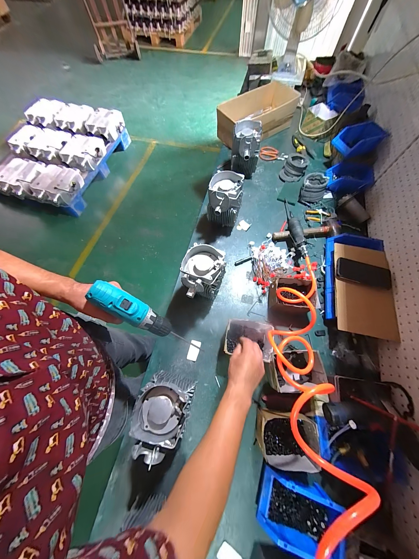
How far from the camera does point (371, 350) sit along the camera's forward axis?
0.628 metres

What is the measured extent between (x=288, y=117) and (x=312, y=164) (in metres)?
0.320

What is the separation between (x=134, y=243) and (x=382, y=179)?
64.81 inches

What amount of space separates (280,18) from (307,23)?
0.212m

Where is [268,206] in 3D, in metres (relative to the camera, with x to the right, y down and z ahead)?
(0.283, -0.354, 0.891)

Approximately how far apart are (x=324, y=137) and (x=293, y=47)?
0.806 m

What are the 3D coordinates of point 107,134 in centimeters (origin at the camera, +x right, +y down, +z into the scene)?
(-99.1, -141.7, 180.1)

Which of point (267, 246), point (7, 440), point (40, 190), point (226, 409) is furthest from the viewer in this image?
point (40, 190)

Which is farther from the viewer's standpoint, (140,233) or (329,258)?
(140,233)

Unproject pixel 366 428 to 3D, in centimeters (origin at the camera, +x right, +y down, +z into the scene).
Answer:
(40.8, 38.5, 47.8)

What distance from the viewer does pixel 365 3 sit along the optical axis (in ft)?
4.892

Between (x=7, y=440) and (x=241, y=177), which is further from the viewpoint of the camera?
(x=241, y=177)

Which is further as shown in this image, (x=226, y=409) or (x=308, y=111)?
(x=308, y=111)

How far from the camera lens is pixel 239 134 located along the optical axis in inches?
32.29

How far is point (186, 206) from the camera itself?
6.007ft

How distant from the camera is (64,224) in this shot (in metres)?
1.777

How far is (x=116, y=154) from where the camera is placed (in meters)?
2.150

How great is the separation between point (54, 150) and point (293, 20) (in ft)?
6.676

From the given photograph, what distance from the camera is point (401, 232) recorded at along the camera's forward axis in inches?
25.17

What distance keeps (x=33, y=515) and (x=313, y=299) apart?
70.6 cm

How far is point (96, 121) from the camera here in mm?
1828

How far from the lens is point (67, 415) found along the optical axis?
21.4 centimetres

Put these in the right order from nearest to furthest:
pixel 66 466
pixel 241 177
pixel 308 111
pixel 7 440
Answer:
pixel 7 440
pixel 66 466
pixel 241 177
pixel 308 111
